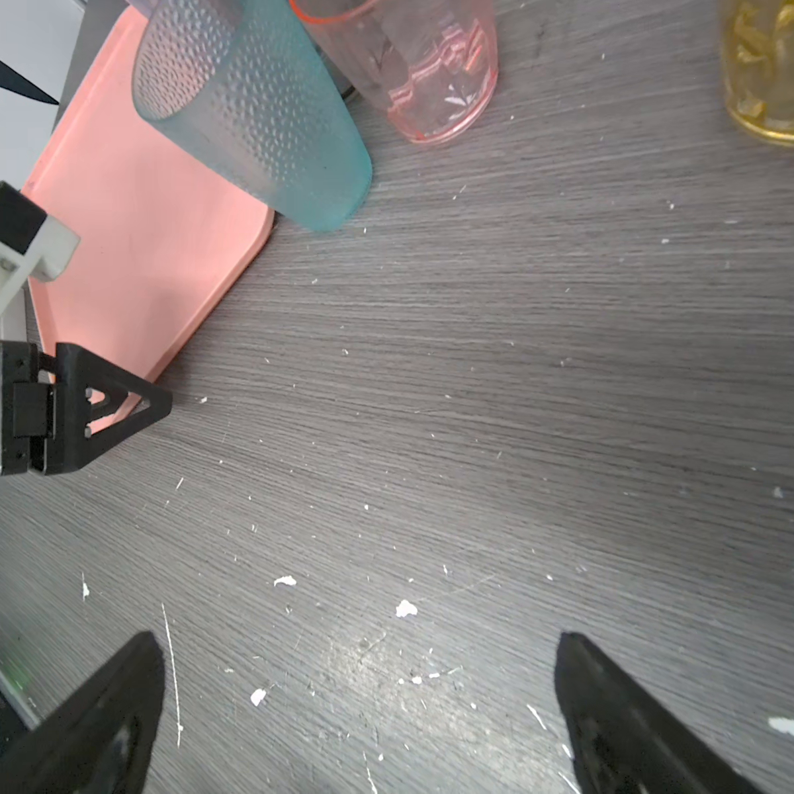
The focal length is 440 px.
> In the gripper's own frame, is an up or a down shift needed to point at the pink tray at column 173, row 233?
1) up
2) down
1
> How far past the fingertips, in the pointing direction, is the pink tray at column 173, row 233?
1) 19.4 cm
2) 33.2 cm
2
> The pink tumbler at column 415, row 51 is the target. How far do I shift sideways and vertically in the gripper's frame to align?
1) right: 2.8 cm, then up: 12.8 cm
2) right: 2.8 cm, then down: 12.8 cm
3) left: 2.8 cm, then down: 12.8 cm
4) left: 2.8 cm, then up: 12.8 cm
1
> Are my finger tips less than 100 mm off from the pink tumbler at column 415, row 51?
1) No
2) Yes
1
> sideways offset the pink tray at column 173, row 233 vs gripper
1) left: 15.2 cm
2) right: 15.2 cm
1
